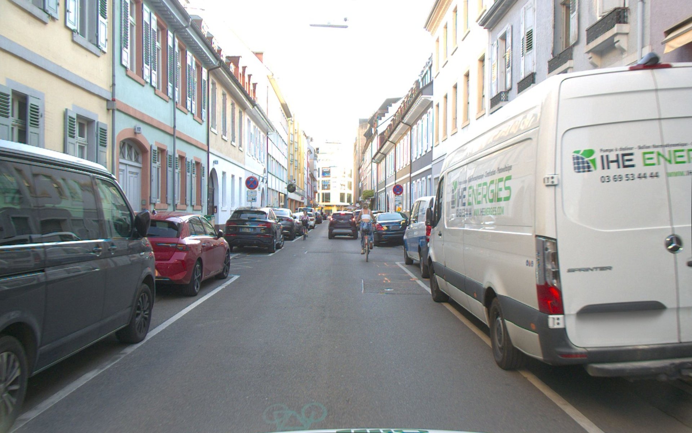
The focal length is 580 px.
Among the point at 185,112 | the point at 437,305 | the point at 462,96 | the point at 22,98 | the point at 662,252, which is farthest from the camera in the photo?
the point at 462,96

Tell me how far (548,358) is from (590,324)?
0.48 meters

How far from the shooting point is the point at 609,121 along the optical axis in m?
4.44

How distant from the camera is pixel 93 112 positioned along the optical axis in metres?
14.0

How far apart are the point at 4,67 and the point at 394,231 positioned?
18.1m

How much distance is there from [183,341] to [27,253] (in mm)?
3238

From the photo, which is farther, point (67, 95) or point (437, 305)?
point (67, 95)

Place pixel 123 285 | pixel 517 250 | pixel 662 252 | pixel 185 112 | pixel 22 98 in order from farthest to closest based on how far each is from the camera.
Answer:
1. pixel 185 112
2. pixel 22 98
3. pixel 123 285
4. pixel 517 250
5. pixel 662 252

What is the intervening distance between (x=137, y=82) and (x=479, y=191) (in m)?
13.5

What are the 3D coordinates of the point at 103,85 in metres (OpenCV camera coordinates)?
(-6.24, -3.05, 14.63)

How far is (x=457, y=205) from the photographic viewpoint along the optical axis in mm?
7830

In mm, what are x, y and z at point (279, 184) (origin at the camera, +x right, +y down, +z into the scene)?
(-7447, -2848, 60476)

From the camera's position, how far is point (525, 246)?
4.97m

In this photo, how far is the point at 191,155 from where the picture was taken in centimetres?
2344

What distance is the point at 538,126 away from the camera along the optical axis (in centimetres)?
478

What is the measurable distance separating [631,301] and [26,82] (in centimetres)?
1102

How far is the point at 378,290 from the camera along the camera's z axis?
1144 cm

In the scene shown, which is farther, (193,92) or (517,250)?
(193,92)

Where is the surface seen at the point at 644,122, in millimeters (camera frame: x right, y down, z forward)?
(2223, -649, 4411)

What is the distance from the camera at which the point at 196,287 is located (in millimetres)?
10486

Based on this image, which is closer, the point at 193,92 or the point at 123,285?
the point at 123,285

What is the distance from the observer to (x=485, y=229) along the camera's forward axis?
634 cm

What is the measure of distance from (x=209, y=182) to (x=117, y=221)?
2081cm
